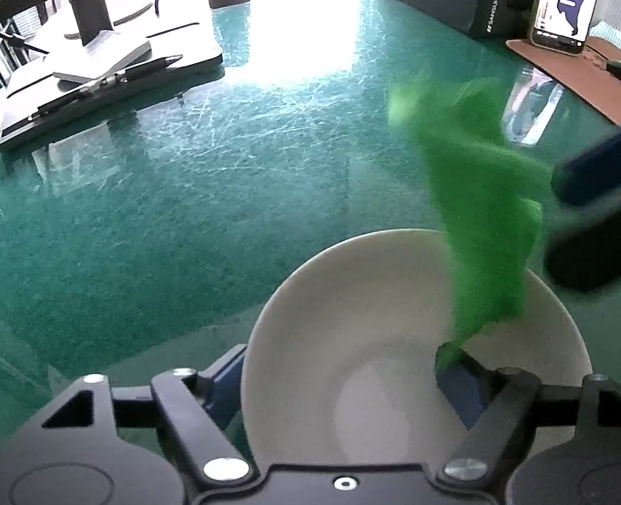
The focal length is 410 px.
I'm wondering how far the bowl at [396, 314] is from pixel [256, 278]. Roughly is fine. Answer: 0.08 m
I'm wondering how far pixel [608, 208] is from pixel [177, 136]. Roughly is fine. Answer: 0.26 m
I'm wondering how far pixel [415, 374] is from pixel [130, 347]. Roughly is fine. Answer: 0.13 m
I'm wondering how far pixel [281, 211] is from pixel [132, 457]. Roughly is fine. Answer: 0.17 m
Distance of the bowl at [396, 314] from the lens? Roughly is fine. Answer: 0.13 m
I'm checking: pixel [415, 374] further than 0.2 m from the camera? Answer: nope
Quick one: how much further out is pixel [177, 136] than pixel [281, 211]? Roughly is fine. Answer: 0.05 m
Under 0.03 m from the camera, pixel [132, 457]? Answer: nope
